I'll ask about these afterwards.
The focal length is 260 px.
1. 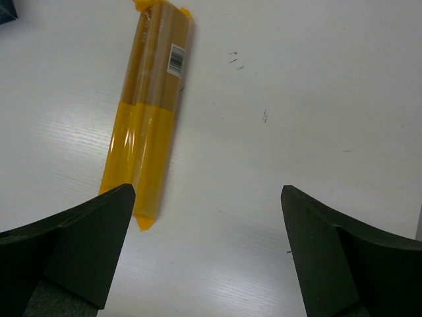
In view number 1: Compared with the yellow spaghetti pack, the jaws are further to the right in the image.
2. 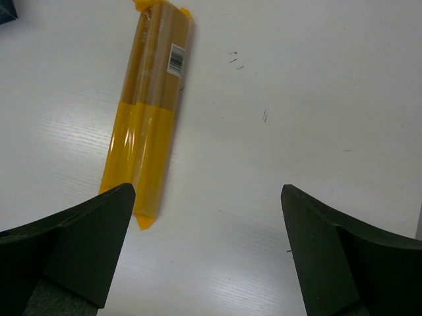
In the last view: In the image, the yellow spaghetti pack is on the left.
